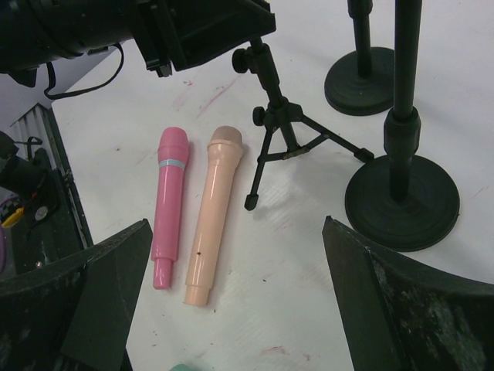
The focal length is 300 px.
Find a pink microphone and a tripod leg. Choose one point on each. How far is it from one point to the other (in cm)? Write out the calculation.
Pink microphone: at (174, 143), depth ≈ 44.5 cm
Tripod leg: at (251, 201), depth ≈ 37.8 cm
Offset across the image ≈ 13.9 cm
Depth offset = 44.5 − 37.8 = 6.7 cm
Straight-line distance = √(offset across the image² + depth offset²) = √(13.9² + 6.7²) = 15.4 cm
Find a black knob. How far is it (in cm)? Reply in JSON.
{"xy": [259, 112], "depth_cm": 33.5}
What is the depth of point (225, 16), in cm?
21.8
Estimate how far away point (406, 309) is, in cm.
7.2
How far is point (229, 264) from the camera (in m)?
0.37
